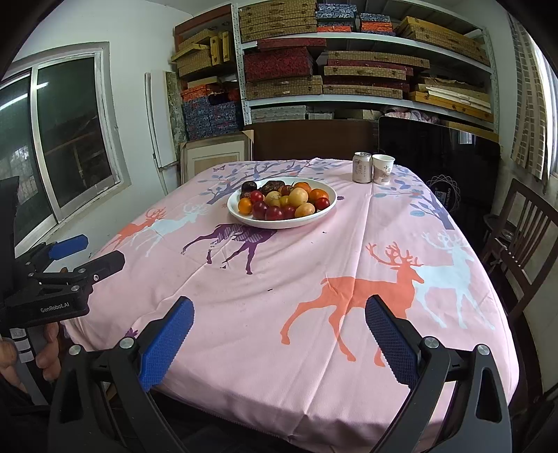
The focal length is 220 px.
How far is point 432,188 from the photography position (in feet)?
3.658

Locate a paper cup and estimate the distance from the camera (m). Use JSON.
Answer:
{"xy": [382, 169], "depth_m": 0.571}

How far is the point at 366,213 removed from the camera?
462 mm

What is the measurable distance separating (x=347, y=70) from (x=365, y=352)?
4.794 ft

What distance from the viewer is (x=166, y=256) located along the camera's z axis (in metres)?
0.394

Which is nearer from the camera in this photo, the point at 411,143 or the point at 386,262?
the point at 386,262

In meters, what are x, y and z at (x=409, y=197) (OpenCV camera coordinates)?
(0.343, -0.107, 0.493)

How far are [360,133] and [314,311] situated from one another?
130.6 centimetres

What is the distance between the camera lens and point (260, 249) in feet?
1.293

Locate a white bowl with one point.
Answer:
(241, 216)

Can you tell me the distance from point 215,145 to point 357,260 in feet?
4.896

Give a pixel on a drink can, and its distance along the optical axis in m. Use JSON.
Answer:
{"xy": [362, 167], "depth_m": 0.598}

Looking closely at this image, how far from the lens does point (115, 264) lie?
14.4 centimetres

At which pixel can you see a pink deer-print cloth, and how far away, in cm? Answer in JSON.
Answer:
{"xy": [296, 261], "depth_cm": 35.3}

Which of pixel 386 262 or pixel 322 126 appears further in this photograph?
pixel 322 126

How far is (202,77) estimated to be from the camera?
1.413m

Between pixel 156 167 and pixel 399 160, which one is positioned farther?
pixel 156 167

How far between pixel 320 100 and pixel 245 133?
0.570m

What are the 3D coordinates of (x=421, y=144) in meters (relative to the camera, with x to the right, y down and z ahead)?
(0.867, -0.576, 1.023)

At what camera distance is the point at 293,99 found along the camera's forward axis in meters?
1.224

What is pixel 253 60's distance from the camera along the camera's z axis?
3.432 feet
